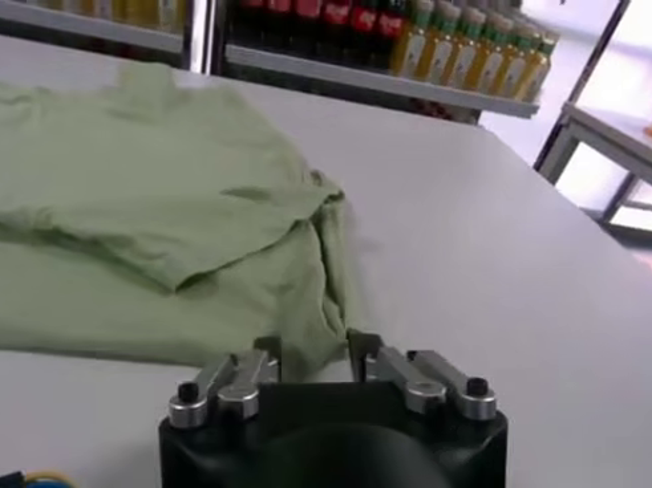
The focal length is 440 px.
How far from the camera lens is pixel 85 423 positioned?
189 millimetres

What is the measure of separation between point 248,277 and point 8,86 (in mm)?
357

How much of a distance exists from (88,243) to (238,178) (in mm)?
146

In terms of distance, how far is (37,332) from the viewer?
0.22 meters

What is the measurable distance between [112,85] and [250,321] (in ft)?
1.28

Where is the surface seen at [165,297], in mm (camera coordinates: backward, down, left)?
(-255, 32, 95)

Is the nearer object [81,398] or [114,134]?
[81,398]

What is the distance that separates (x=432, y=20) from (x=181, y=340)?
1.16 metres

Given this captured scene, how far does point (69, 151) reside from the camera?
1.210ft

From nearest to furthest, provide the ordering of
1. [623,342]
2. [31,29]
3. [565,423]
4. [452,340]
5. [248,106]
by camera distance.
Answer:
1. [565,423]
2. [452,340]
3. [623,342]
4. [248,106]
5. [31,29]

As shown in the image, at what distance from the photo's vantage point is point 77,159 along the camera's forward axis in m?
0.36

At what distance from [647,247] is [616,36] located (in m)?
1.33

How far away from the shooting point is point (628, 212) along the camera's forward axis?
253.4 centimetres

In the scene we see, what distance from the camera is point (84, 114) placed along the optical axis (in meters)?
0.42

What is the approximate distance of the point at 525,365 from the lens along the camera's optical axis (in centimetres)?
29.9

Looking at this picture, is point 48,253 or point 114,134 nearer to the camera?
point 48,253

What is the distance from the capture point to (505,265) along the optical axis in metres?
0.40

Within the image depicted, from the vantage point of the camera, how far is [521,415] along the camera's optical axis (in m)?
0.26

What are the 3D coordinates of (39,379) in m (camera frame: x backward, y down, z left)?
(-0.200, 0.064, 0.135)

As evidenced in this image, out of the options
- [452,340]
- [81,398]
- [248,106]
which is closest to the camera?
[81,398]

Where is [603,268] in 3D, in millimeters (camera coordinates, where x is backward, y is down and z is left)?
(-436, 24, -269)

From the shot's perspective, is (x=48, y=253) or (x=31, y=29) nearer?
(x=48, y=253)

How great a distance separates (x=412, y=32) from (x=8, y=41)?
91.0 cm
